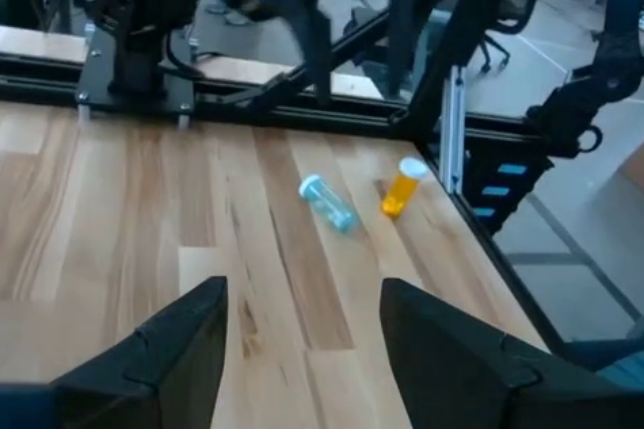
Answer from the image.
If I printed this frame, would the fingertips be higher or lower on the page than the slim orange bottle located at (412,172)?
The fingertips are lower in the frame.

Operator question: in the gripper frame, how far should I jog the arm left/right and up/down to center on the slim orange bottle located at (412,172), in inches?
To center the slim orange bottle located at (412,172) on the tool axis, the gripper moves 5.0 in to the right and 1.8 in down.

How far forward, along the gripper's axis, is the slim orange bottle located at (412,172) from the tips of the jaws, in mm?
326 mm or so.

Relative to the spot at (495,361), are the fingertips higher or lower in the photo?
In the photo, the fingertips appear higher than the spot at (495,361).

